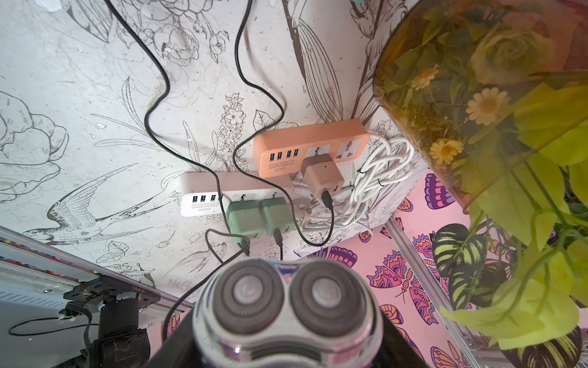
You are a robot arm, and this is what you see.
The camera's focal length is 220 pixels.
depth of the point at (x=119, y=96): 180 mm
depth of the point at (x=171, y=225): 342 mm
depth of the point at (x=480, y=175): 181 mm
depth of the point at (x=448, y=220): 610 mm
